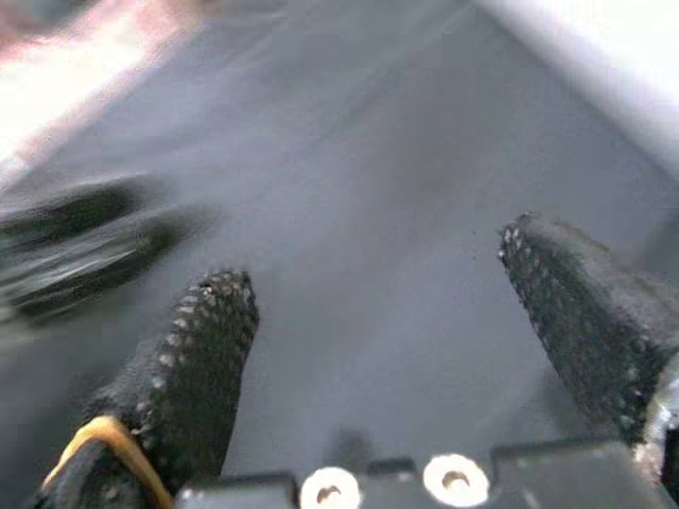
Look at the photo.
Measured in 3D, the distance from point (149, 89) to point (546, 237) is 16.3 inches.
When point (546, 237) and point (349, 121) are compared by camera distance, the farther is point (349, 121).
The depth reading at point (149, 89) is 15.8 inches.
